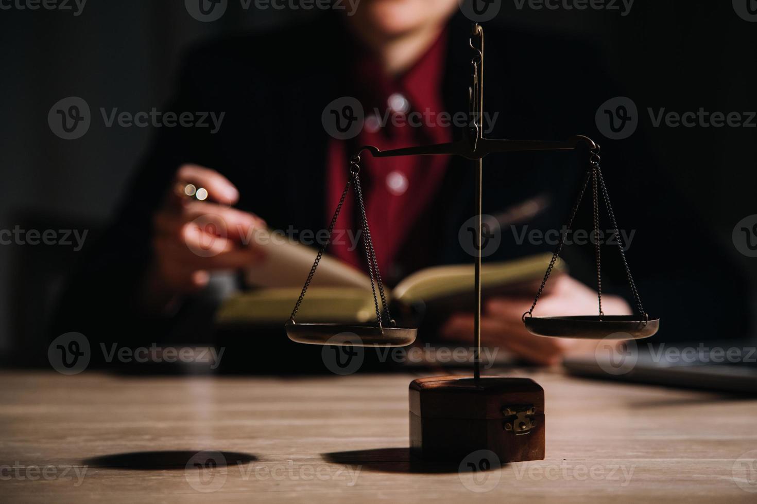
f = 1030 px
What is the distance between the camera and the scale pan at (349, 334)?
542mm
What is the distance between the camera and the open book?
964mm
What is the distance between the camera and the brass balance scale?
541mm
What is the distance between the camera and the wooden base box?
543mm
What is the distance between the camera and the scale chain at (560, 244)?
573mm
